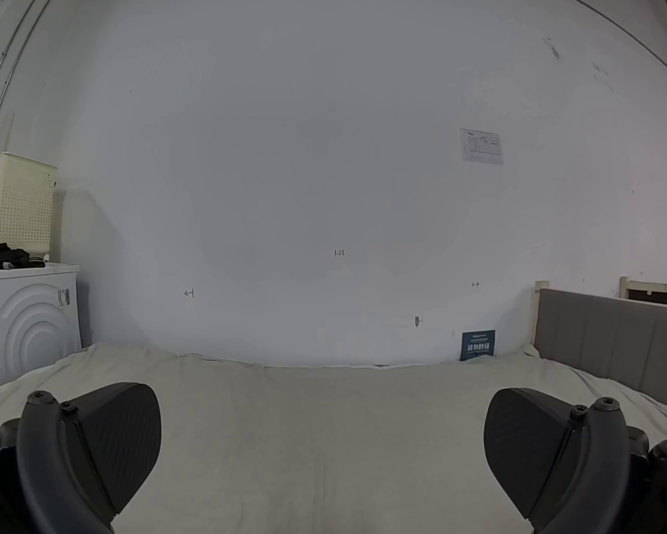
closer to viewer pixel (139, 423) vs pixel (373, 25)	pixel (139, 423)
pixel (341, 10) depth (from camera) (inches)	43.8
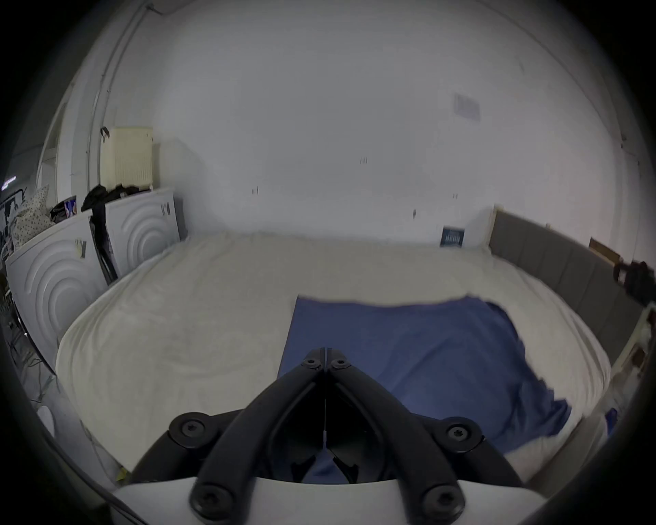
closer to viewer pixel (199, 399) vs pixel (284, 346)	pixel (199, 399)
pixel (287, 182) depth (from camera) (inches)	42.0
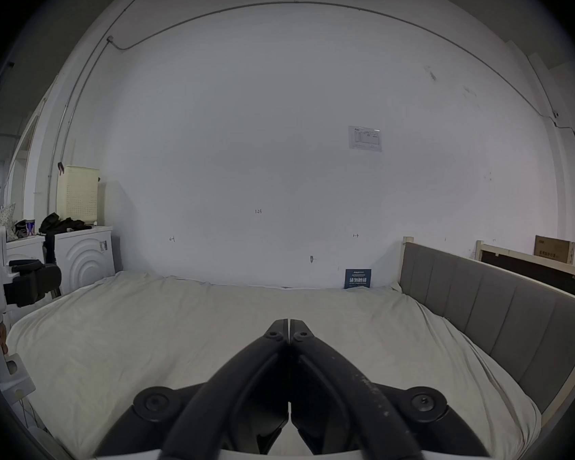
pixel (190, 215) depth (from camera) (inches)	47.7
